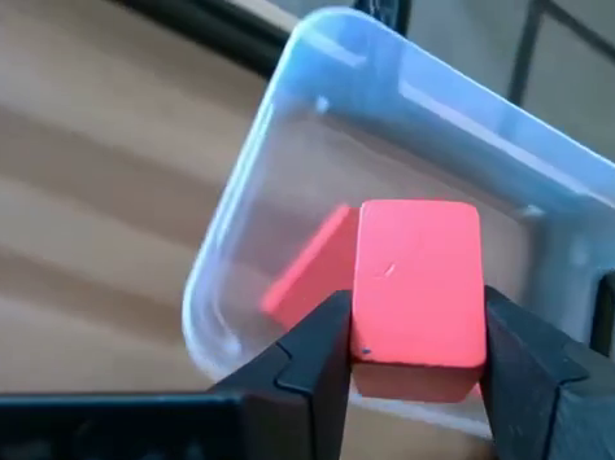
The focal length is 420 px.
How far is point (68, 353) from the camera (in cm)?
17.6
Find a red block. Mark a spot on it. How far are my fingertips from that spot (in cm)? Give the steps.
Where the fingertips would meet: pixel (411, 306), depth ≈ 10.9 cm
Red block: pixel (418, 332), depth ≈ 8.8 cm
Forward = object depth - fingertip depth = 8.8 - 10.9 = -2.1 cm
Right of the fingertips ≈ 0.0 cm
Down from the fingertips ≈ 0.2 cm
Straight-line distance = √(forward² + right² + down²) = √((-2.1)² + 0.0² + 0.2²) = 2.1 cm
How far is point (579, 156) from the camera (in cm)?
20.9
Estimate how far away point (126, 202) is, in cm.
19.4
